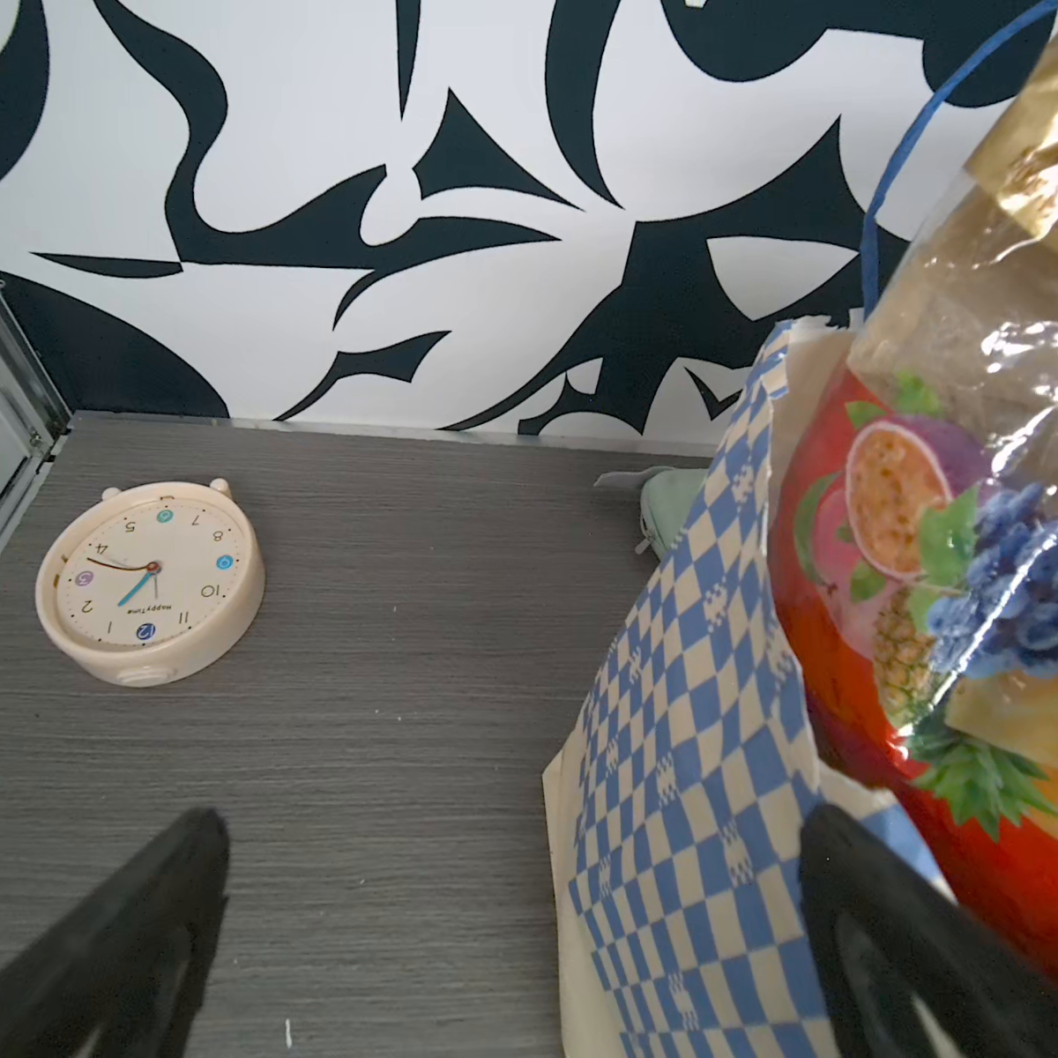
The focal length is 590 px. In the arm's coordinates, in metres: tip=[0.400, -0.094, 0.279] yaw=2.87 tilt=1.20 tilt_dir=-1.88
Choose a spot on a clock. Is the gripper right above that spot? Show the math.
Clock: pixel (151, 583)
Spot straight below the gripper: (450, 1004)
Offset right in the picture ≈ -0.202 m
Offset up in the picture ≈ 0.194 m
Picture right, in the arm's axes = (cos(yaw), sin(yaw)) = (cos(2.87), sin(2.87)) = (-0.963, 0.268)
Picture up, in the arm's axes = (-sin(yaw), cos(yaw)) = (-0.268, -0.963)
Move = offset right × picture right + offset up × picture up = -0.202 × (-0.963, 0.268) + 0.194 × (-0.268, -0.963) = (0.143, -0.241) m
Target = tip + move = (0.400, -0.094) + (0.143, -0.241) = (0.543, -0.335) m
Length of the move = √(0.143² + (-0.241)²) = 0.280 m
Lined up (within 0.02 m)? 0.280 ≥ 0.02, so no
